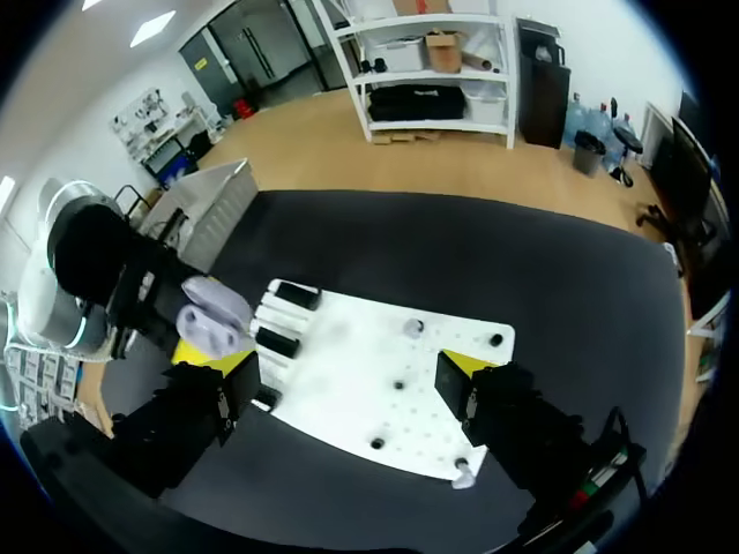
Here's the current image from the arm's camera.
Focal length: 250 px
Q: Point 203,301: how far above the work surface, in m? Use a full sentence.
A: Point 203,301 is 0.162 m above the work surface.
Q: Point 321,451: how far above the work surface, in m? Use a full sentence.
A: Point 321,451 is 0.000 m above the work surface.
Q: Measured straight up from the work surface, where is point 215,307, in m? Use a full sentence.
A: Point 215,307 is 0.158 m above the work surface.
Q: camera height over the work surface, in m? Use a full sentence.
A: The camera is 0.244 m above the work surface.
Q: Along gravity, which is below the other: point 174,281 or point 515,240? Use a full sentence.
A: Of point 174,281 and point 515,240, point 515,240 is lower.
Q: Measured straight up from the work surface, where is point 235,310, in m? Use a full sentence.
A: Relative to the work surface, the height of point 235,310 is 0.155 m.
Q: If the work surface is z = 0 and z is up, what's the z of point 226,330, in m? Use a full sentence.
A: Point 226,330 is 0.149 m above the work surface.
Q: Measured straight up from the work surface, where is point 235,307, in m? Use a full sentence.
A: Measured up from the work surface, point 235,307 is at 0.155 m.
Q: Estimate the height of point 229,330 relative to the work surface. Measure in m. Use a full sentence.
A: Point 229,330 is 0.149 m above the work surface.
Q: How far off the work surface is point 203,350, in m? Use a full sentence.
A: Relative to the work surface, the height of point 203,350 is 0.147 m.
